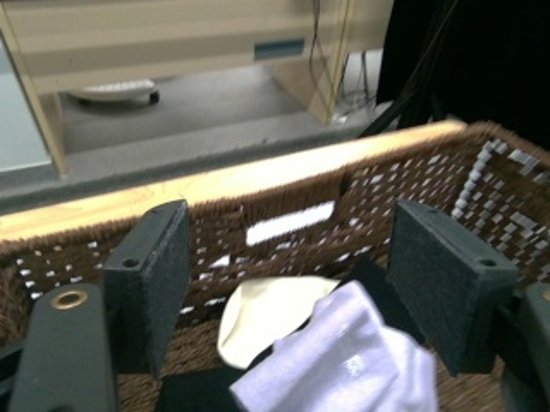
**Question:** Which is further off, the lilac cloth seen at (346, 364) or pixel (511, 218)?
**Answer:** pixel (511, 218)

**Question:** Which is further off, pixel (59, 193) or pixel (85, 124)?
**Answer:** pixel (85, 124)

**Question:** Which is further off, pixel (0, 368) or pixel (487, 66)?
**Answer:** pixel (487, 66)

**Question:** Which is further off, pixel (494, 55) or pixel (428, 354)?
**Answer:** pixel (494, 55)

**Question:** Find the real distance, not the image one, between the lilac cloth seen at (346, 364) and pixel (85, 124). I need it in millimeters. Just the number.
**Answer:** 1787

